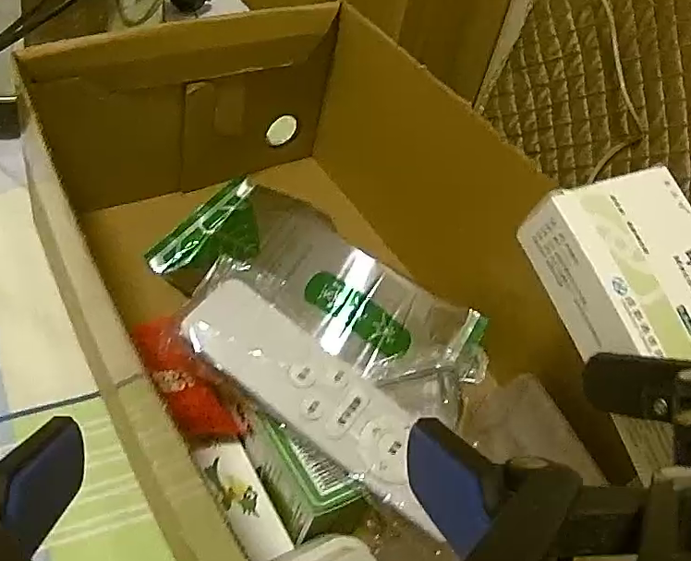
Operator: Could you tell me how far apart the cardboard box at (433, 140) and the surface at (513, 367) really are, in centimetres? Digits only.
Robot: 13.6
